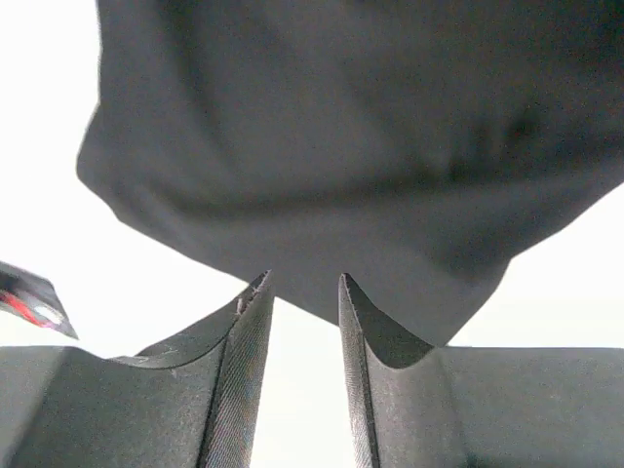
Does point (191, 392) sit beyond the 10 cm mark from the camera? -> No.
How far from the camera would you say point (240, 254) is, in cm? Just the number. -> 28.7
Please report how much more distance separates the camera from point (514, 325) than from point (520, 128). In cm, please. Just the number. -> 7.2
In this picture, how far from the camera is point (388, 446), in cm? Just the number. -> 6.7
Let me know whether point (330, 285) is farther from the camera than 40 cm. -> No.
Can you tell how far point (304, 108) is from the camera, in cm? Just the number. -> 20.6
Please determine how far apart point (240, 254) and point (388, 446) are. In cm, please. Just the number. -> 23.2
